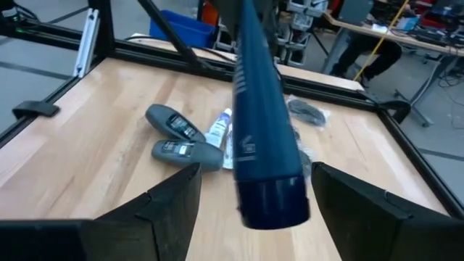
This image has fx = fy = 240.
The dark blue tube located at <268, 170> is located 2.7 cm from the end effector's fingertips.
